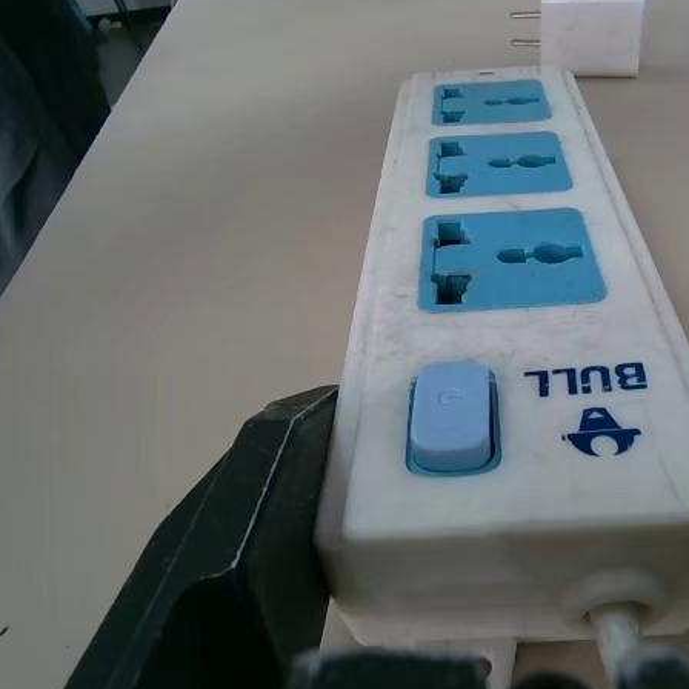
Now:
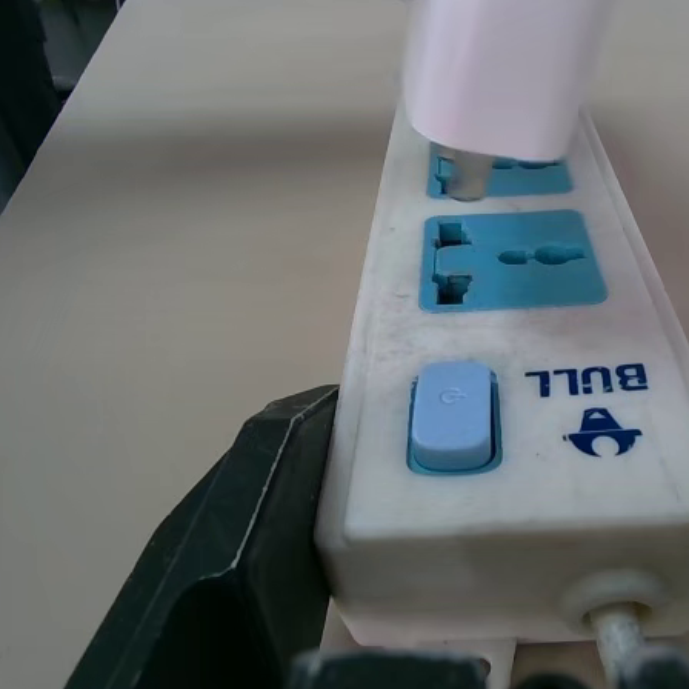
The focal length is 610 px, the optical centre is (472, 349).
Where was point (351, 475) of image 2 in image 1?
moved
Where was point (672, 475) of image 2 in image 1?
moved
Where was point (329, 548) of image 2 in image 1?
on the gripper
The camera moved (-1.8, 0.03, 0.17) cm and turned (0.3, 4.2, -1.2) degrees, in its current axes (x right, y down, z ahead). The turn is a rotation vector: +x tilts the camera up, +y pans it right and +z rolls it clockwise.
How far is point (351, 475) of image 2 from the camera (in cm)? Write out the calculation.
Same point in image 1: it moved, so can't triangulate
Estimated depth: about 7.7 cm
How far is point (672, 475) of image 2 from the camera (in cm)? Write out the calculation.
Same point in image 1: it moved, so can't triangulate
Estimated depth: about 7.5 cm
